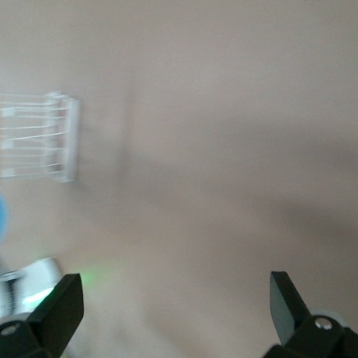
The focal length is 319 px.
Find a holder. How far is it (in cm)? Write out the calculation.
Location: (31, 136)
Edge pixels: (38, 95), (38, 177)
Apparent span = 177 − 95 = 82 px
Actual span ≈ 25.6 cm
Distance from the camera = focal length × actual span / apparent span = 319 × 25.6 / 82 = 99.6 cm
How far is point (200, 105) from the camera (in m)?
0.569
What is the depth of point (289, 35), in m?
0.453
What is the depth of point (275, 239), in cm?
49.0
